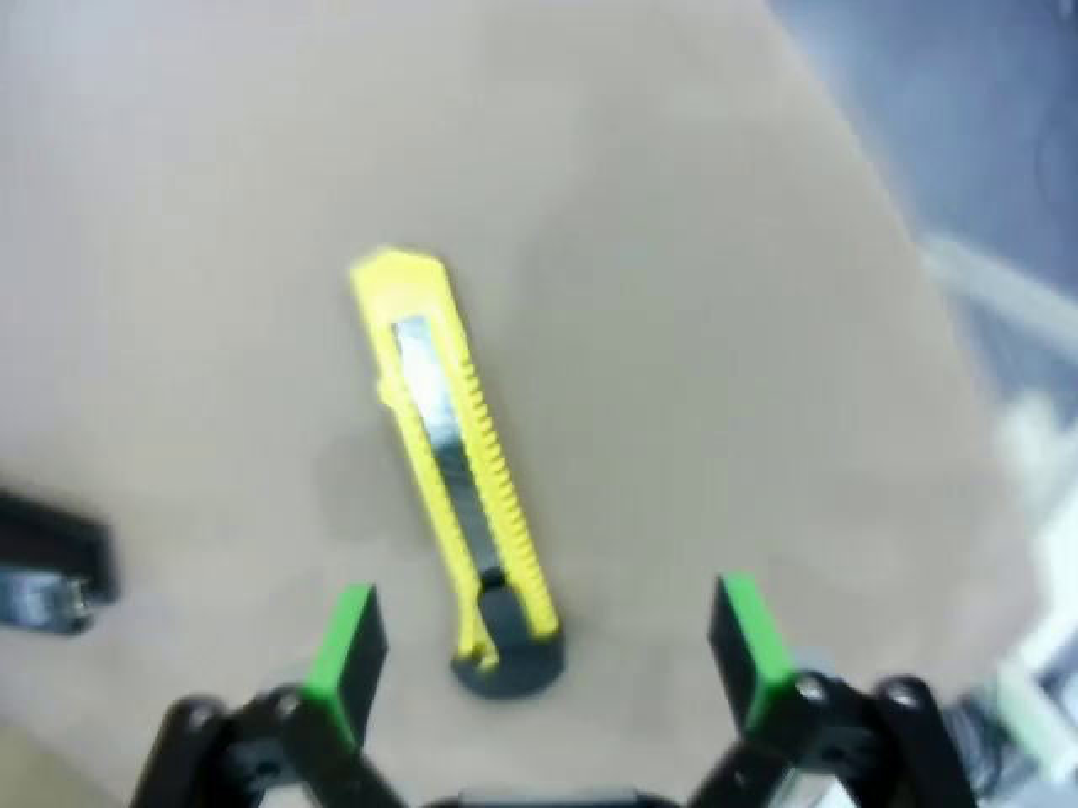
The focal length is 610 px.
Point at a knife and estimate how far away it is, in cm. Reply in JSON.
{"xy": [450, 457], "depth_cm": 16.6}
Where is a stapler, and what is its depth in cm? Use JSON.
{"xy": [44, 566], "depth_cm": 14.6}
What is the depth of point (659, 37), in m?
0.136
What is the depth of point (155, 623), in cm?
18.6
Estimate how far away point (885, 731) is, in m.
0.079
